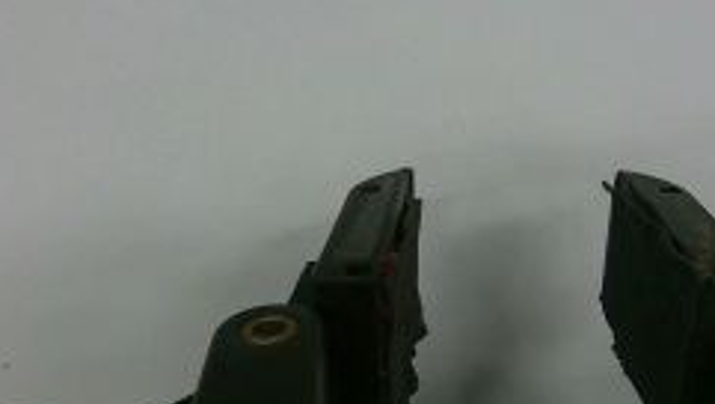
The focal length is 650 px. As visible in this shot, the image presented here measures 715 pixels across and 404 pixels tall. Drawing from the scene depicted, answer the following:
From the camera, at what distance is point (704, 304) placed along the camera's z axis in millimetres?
68

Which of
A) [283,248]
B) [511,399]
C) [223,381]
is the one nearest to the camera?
[223,381]

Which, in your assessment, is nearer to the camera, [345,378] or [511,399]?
[345,378]

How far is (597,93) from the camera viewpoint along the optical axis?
0.487ft

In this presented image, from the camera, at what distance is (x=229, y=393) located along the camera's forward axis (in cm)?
6.4

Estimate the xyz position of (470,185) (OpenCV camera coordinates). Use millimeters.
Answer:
(26, -4, 142)

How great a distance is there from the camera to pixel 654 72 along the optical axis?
0.149 m

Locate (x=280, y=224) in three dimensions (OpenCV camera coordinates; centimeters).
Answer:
(-1.6, 0.5, 14.5)

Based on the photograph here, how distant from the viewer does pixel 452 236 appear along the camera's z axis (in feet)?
0.451

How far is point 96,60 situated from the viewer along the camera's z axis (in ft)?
0.570

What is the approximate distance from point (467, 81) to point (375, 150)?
2.9 cm

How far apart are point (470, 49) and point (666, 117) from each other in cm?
5.1

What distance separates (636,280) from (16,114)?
150 millimetres

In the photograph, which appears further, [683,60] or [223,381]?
[683,60]

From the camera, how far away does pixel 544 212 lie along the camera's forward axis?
0.137 metres

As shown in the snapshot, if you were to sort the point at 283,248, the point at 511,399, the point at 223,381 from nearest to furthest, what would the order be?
the point at 223,381 → the point at 511,399 → the point at 283,248

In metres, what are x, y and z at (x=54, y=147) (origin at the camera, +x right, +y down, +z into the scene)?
(-0.070, -0.013, 0.163)

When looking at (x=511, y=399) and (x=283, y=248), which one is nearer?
(x=511, y=399)

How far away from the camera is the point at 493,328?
0.416 feet

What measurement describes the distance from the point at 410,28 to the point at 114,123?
76 millimetres

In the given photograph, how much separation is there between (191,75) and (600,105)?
0.330ft

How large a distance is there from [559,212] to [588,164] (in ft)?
0.047

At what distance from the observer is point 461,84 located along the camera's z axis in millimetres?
155
